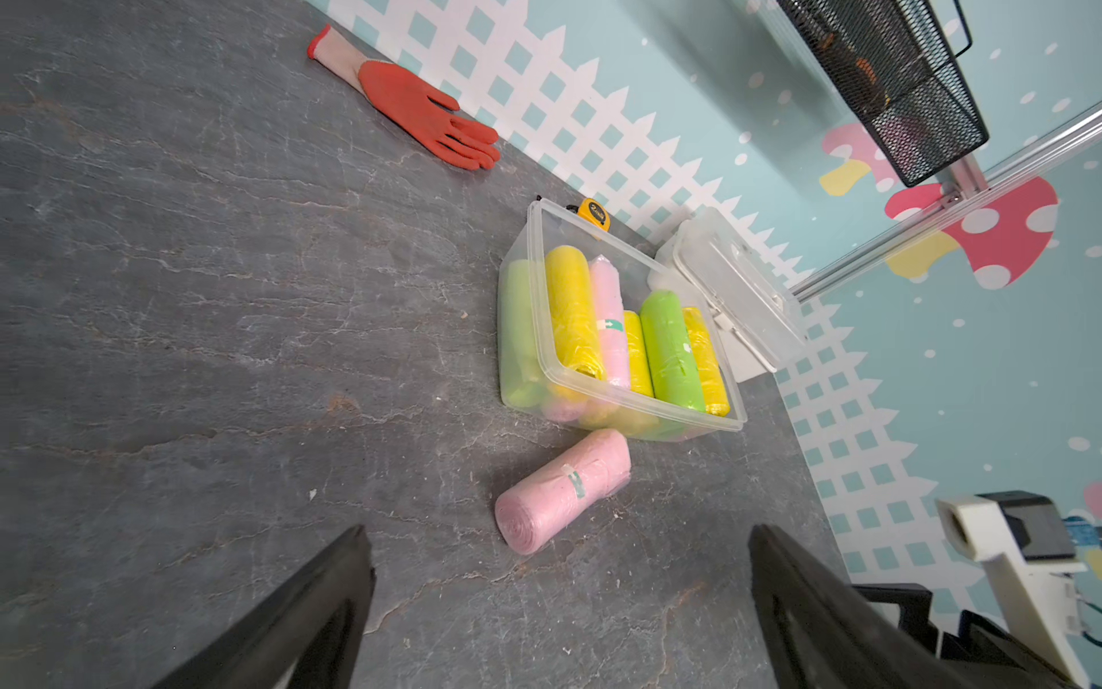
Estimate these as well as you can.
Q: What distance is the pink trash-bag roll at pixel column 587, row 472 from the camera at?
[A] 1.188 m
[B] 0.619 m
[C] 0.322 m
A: [C] 0.322 m
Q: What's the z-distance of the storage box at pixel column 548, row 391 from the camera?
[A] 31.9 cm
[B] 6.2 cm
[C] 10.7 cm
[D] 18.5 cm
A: [A] 31.9 cm
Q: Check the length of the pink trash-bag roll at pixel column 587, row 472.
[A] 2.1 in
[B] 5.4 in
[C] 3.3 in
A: [B] 5.4 in
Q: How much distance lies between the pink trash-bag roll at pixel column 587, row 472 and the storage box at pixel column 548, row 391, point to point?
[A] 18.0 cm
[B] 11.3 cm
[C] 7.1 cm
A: [C] 7.1 cm
